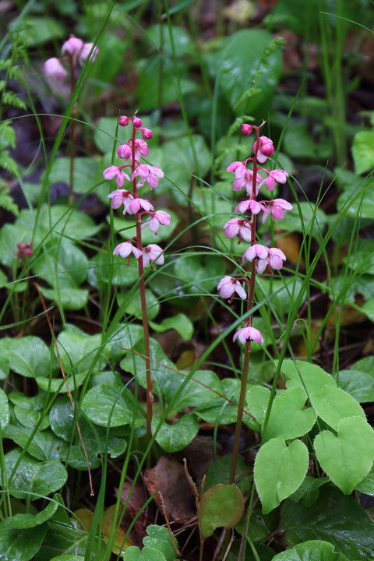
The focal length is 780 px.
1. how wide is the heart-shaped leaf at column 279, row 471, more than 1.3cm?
yes
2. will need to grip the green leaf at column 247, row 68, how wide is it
5.1cm
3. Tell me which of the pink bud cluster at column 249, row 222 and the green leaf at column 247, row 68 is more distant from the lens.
the green leaf
